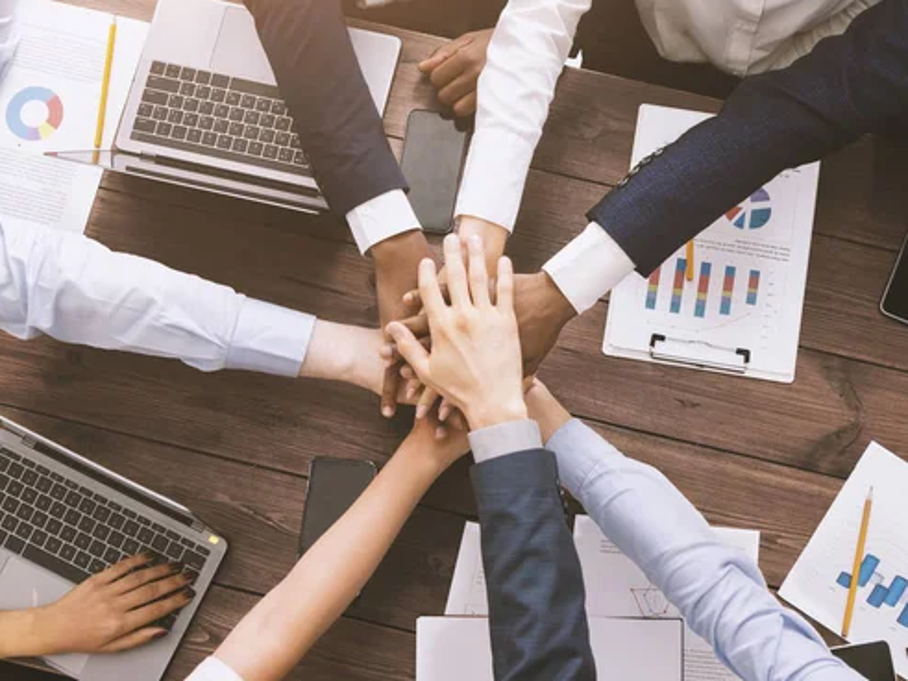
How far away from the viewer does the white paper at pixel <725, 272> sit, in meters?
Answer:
Depth: 1.497 meters.
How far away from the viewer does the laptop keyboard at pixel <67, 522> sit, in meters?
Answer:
Depth: 1.447 meters.
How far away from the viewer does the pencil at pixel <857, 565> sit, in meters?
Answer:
Depth: 1.444 meters.
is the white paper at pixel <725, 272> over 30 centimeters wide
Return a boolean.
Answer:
false
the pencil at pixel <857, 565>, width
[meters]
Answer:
I'd put it at 0.008 meters.
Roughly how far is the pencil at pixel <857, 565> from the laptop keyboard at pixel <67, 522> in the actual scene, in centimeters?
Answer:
Approximately 87.0 centimeters.
